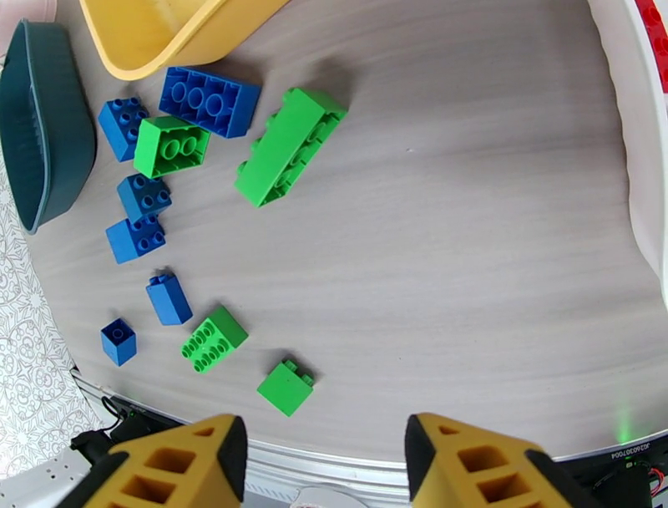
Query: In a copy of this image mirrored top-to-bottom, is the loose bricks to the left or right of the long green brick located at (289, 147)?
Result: Left.
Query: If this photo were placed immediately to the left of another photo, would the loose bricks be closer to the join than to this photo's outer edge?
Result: No.
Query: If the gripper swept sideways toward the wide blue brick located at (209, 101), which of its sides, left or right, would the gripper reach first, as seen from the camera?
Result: Right.
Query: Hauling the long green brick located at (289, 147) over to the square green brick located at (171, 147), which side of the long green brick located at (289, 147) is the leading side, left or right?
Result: Left.
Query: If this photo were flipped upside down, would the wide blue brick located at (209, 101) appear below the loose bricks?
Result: Yes.
